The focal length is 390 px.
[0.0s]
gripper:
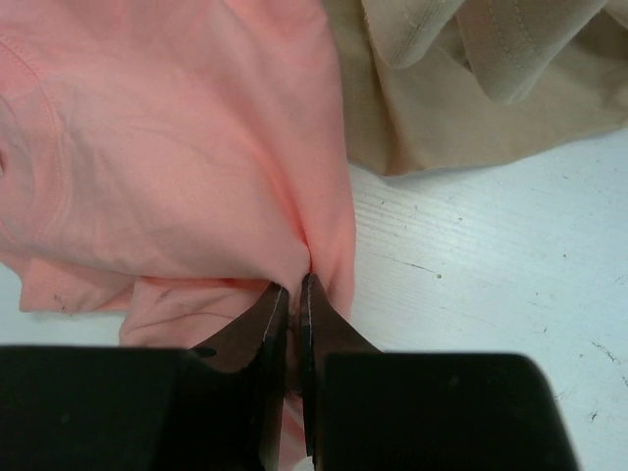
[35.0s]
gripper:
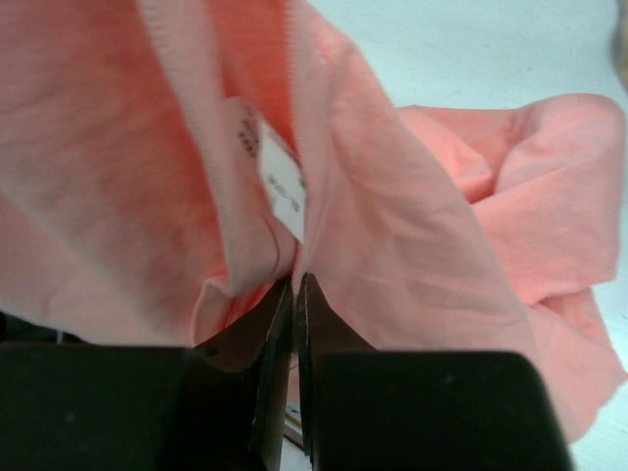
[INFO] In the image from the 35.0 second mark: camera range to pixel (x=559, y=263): 216mm
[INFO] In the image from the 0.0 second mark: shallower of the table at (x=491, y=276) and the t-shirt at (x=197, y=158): The t-shirt
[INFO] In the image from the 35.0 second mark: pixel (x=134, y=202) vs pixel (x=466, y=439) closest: Pixel (x=466, y=439)
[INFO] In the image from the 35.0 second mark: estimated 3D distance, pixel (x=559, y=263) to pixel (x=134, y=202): 222mm
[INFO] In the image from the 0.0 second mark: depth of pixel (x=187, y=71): 167mm
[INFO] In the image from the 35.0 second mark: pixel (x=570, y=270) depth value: 216mm
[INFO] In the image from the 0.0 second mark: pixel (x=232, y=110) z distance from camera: 153mm
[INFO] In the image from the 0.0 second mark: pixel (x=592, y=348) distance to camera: 217mm
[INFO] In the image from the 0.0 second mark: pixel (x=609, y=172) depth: 221mm
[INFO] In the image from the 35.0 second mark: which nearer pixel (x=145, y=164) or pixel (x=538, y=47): Pixel (x=145, y=164)
